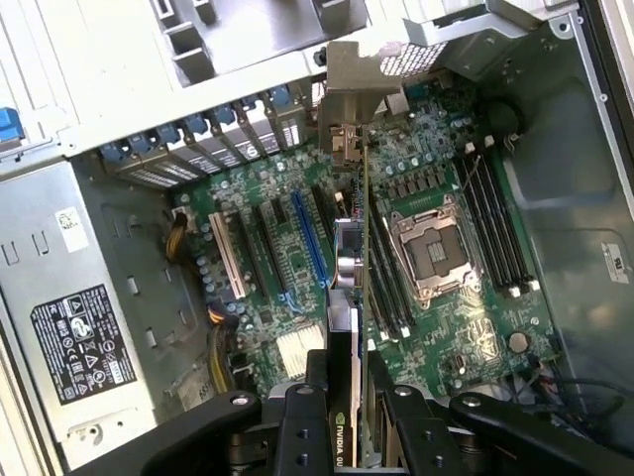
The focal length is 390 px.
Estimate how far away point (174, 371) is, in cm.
29.0
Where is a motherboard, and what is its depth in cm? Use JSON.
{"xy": [457, 312], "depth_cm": 39.2}
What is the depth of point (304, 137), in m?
0.363
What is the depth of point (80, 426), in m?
0.246
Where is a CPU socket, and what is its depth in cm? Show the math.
Location: (428, 242)
Edges: (420, 213), (445, 291)
Span in pixels = √((445 - 420)² + (291 - 213)²) = 82 px
True span ≈ 8.2 cm
Distance = focal length · true span / span in pixels = 390 · 8.2 / 82 = 39.0 cm
